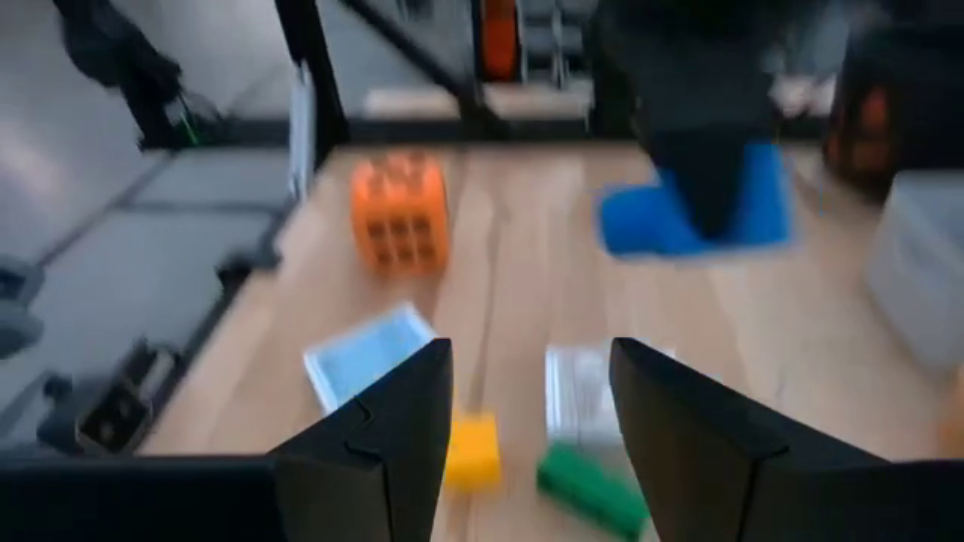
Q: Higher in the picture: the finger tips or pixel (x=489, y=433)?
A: The finger tips
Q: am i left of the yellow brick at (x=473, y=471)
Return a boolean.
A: False
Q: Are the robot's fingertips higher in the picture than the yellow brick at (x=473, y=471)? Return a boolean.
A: True
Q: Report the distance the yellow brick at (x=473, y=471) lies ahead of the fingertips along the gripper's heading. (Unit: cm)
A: 12.8cm
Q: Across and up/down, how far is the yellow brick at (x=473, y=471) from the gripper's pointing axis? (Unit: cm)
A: 1.7cm left / 15.2cm down
